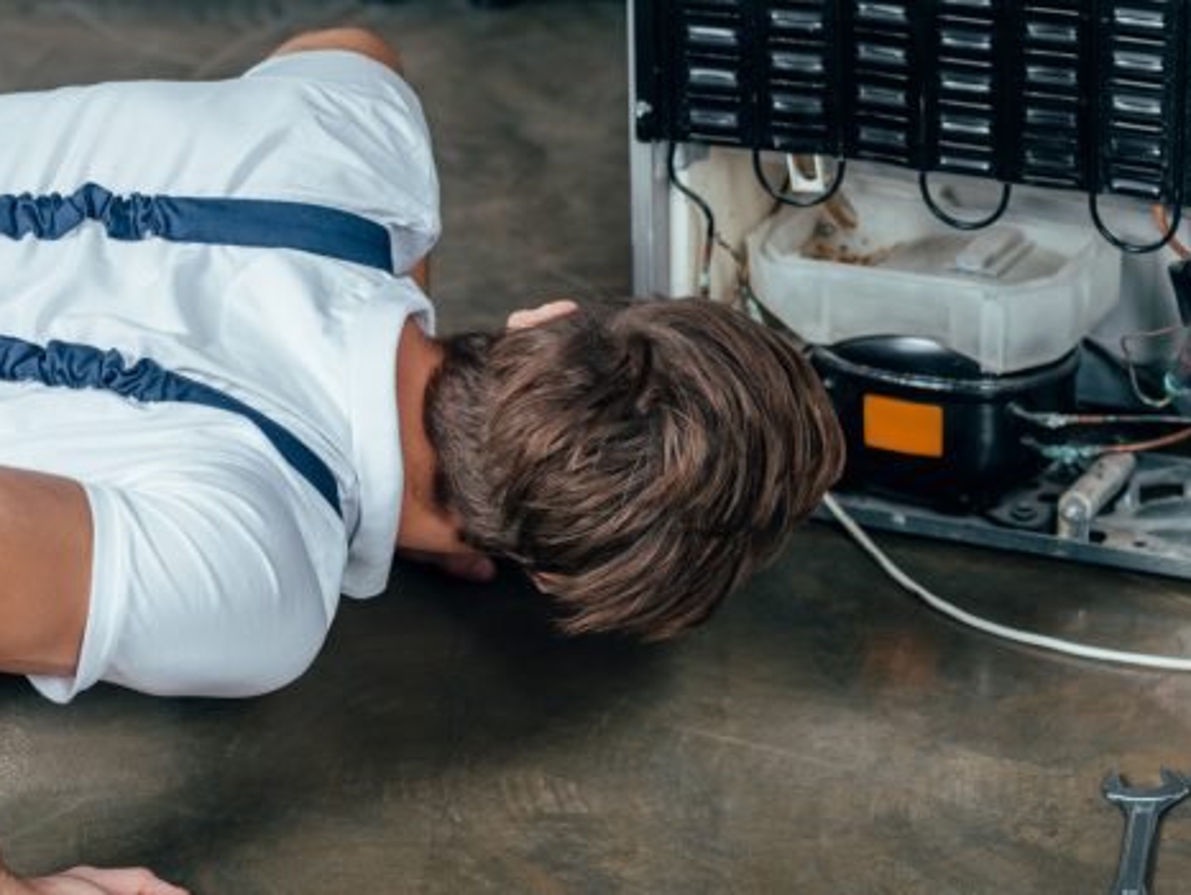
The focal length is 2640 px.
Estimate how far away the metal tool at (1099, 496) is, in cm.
270.7
